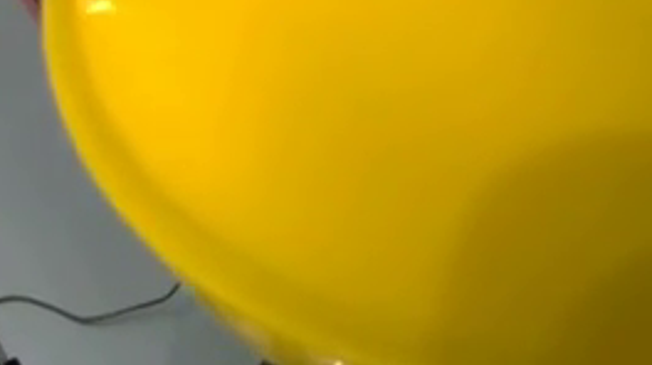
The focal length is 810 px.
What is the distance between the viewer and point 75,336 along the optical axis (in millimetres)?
1399

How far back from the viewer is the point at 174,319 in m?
1.37

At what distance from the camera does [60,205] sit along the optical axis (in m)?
1.56

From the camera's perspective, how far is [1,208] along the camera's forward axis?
1.56 m

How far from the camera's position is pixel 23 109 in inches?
66.93

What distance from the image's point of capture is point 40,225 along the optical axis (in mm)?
1536
